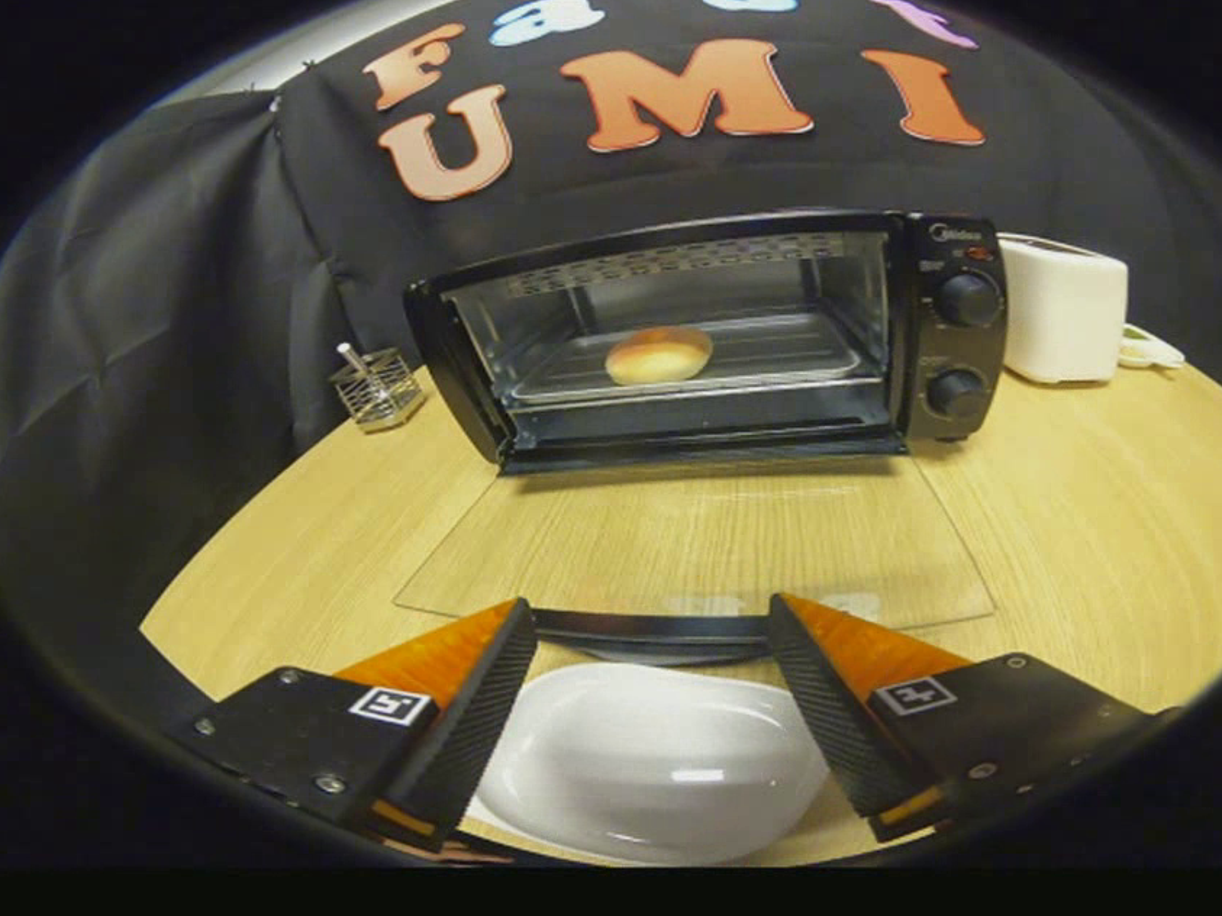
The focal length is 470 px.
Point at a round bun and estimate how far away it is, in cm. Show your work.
Location: (663, 354)
Opposite edges: (607, 359), (711, 351)
Size in the image = √((711 - 607)² + (359 - 351)²) = 104 px
Physical size ≈ 7.4 cm
Depth = focal length × physical size / size in the image = 470 × 7.4 / 104 = 33.4 cm
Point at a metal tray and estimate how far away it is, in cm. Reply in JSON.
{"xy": [771, 350], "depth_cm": 34.6}
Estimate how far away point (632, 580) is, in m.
0.27
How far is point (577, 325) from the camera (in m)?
0.50
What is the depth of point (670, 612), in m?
0.24
